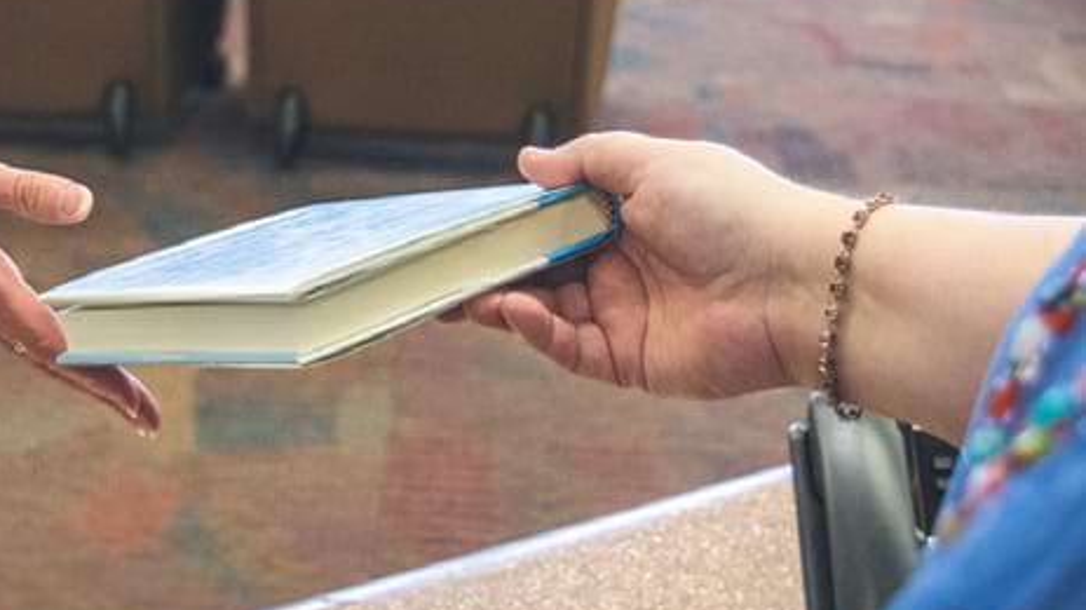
Q: Which is closer to the camera if you compare the book @ <324, 278> and the spot at pixel <608, 360>?
A: book @ <324, 278>
Q: The spot at pixel <531, 221> and the book @ <324, 278>: distance, in mm?
A: 126
Q: Give me the direct distance from the spot at pixel <761, 538> to the beaded bracelet @ <836, 313>. (Unit: mm)
A: 118
Q: Estimate the real-world distance between the spot at pixel <608, 360> and the spot at pixel <721, 207>. (Unit: mm)
A: 84
